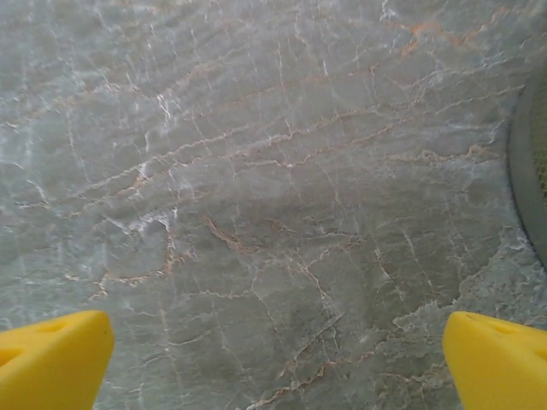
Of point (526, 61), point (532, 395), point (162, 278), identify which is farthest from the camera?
point (526, 61)

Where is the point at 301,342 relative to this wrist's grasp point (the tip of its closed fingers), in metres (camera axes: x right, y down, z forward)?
(0.009, 0.022, 0.042)

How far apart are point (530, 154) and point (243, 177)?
0.417 feet

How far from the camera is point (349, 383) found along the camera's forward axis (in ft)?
0.42

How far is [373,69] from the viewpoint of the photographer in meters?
0.18

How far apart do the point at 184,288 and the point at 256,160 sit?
70 mm

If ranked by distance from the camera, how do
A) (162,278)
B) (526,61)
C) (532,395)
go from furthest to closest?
(526,61)
(162,278)
(532,395)

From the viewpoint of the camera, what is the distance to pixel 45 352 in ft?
0.23

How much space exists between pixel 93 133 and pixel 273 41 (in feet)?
0.38

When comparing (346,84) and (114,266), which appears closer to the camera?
(114,266)

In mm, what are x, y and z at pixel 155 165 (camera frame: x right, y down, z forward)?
(-62, -19, 172)

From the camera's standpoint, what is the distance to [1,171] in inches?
7.01

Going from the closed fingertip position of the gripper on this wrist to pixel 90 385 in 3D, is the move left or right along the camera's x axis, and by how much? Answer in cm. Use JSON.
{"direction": "left", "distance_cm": 4.8}

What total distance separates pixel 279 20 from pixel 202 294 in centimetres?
16.5

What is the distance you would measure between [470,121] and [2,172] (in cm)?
24.6

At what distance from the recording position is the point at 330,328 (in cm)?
13.6

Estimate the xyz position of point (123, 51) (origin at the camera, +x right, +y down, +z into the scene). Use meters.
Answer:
(-0.094, -0.093, 0.204)

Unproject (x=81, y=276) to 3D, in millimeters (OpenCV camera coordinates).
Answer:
(-90, 34, 153)

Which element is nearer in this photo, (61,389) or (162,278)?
(61,389)

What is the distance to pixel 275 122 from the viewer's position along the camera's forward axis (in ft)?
0.58

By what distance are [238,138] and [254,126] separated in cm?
1.0

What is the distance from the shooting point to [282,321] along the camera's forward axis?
139 mm

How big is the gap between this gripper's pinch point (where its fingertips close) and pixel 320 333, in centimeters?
4.9

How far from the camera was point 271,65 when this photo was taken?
19.0 centimetres

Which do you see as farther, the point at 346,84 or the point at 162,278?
the point at 346,84

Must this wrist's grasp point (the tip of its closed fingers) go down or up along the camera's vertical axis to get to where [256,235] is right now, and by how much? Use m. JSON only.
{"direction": "up", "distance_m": 0.020}

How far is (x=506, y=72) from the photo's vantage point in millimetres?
176
